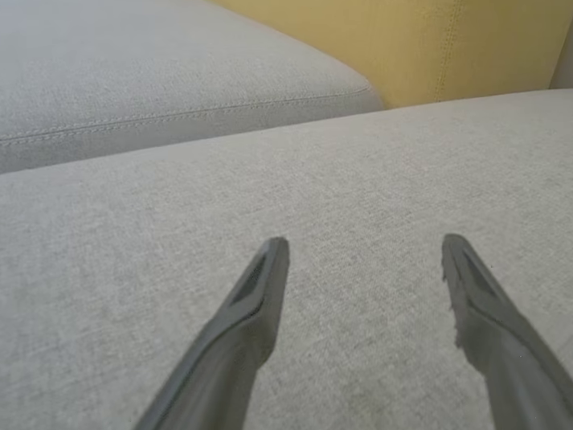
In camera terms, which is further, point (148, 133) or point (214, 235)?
point (148, 133)

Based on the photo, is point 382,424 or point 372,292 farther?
point 372,292

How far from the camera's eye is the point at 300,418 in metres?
0.109

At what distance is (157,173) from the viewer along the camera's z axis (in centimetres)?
24.1

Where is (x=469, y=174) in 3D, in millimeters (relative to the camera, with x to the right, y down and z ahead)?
(108, -24, 218)

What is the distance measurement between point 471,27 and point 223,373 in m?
0.567

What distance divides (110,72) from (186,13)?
42.0 centimetres

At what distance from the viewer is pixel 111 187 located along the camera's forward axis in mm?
228

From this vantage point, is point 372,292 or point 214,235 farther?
point 214,235

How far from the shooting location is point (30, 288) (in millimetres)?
158

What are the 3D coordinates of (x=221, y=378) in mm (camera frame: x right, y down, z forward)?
(-11, 28, 69)

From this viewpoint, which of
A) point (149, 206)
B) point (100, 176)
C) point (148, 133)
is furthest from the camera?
point (148, 133)

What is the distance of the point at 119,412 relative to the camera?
0.376 feet

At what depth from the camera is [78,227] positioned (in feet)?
0.626

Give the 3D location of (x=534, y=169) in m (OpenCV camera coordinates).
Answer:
(0.155, -0.028, 0.222)

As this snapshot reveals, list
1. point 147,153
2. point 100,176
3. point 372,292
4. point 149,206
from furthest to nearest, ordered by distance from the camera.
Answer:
point 147,153 > point 100,176 > point 149,206 > point 372,292

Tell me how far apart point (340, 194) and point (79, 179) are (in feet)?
0.481

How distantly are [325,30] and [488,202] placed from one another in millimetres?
622

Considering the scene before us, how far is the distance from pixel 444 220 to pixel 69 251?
0.162 metres

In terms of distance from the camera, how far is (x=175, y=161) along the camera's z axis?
0.846 ft

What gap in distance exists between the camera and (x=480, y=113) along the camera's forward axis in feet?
1.089

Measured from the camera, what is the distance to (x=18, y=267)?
16.9cm

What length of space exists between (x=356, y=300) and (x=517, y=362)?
81 millimetres
